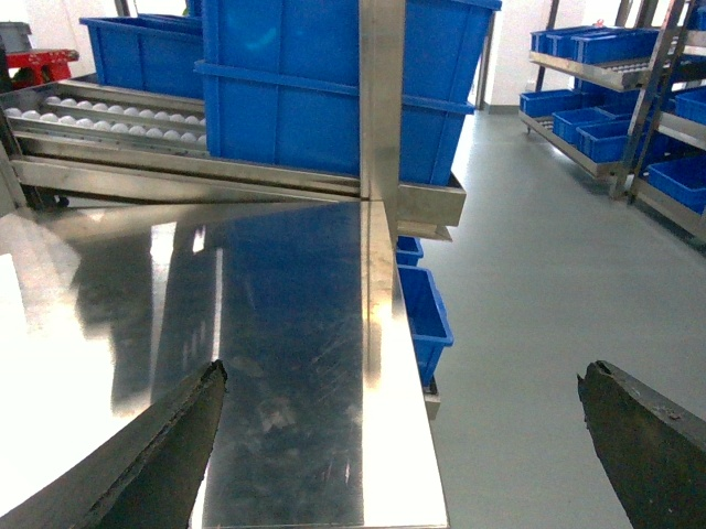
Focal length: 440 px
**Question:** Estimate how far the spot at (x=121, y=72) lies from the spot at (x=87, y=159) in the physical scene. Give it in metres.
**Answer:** 0.532 metres

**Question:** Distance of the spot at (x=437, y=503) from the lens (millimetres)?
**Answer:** 289 millimetres

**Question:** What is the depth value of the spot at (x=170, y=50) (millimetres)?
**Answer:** 1131 millimetres

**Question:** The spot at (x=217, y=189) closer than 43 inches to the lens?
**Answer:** yes

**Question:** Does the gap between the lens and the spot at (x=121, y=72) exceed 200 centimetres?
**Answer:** no

